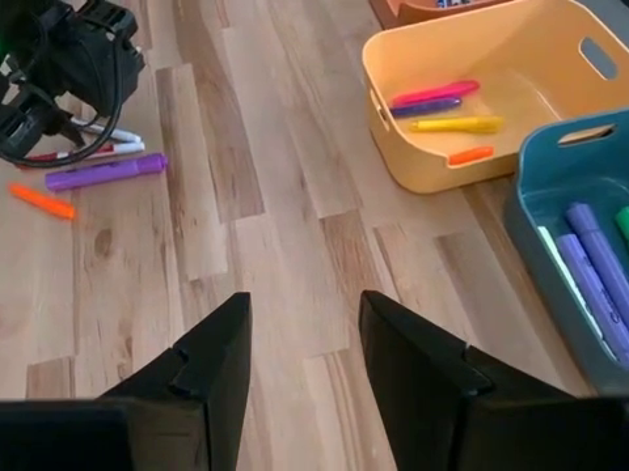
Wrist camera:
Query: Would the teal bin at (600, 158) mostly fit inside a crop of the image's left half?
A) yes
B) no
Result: B
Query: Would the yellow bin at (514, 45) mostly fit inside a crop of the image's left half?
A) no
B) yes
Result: A
